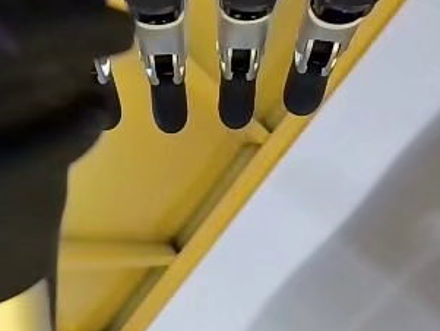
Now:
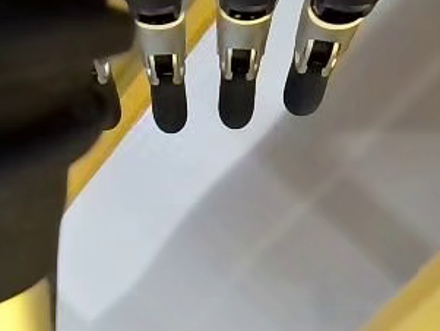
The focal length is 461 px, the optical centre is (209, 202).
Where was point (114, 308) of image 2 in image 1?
out of view
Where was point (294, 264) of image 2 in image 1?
out of view
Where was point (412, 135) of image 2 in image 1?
out of view
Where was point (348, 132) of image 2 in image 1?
[437, 213]
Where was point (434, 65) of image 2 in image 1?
out of view
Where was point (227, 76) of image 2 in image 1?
on the gripper
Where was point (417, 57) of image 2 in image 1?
out of view
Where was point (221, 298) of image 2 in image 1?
out of view
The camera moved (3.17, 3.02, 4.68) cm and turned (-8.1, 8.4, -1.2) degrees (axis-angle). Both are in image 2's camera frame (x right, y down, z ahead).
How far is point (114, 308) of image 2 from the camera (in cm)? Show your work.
Same point in image 1: out of view, so can't triangulate
Depth ~ 91.2 cm
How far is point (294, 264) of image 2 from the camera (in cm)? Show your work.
Same point in image 1: out of view, so can't triangulate
Depth ~ 81.1 cm
